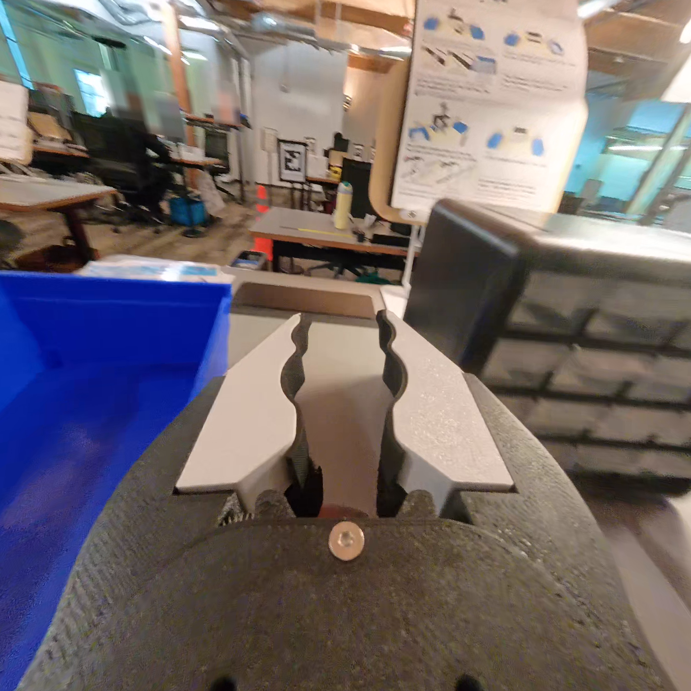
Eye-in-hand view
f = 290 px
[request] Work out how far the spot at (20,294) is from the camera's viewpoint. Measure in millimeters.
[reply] 277 mm
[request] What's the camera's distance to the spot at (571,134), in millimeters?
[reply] 481 mm
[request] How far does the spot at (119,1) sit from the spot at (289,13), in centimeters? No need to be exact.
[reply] 267 cm
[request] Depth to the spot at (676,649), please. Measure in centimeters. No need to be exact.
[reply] 19 cm
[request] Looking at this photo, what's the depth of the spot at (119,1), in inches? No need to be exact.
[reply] 182 in
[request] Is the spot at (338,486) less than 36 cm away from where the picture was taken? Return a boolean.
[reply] true
